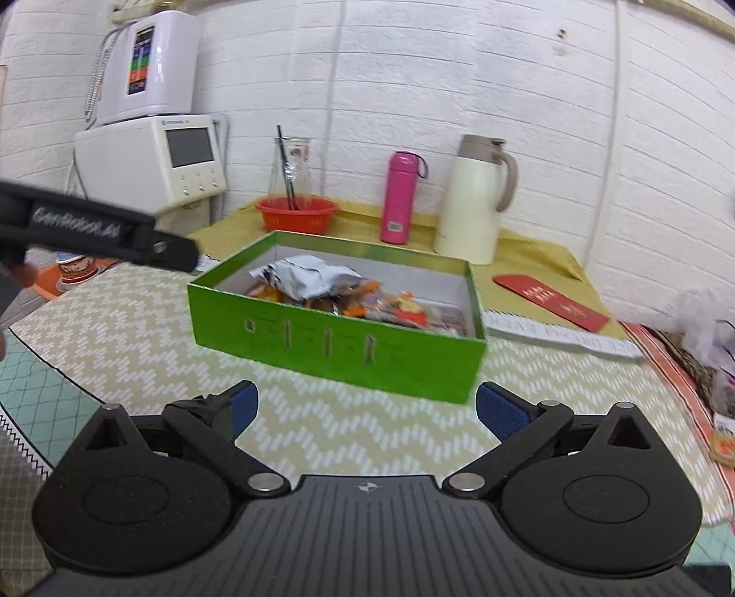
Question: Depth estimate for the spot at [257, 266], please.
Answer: 0.439 metres

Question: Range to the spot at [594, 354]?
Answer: 0.380 metres

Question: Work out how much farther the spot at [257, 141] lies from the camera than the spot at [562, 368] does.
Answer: 0.437 metres

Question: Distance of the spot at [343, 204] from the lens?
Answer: 0.790 metres

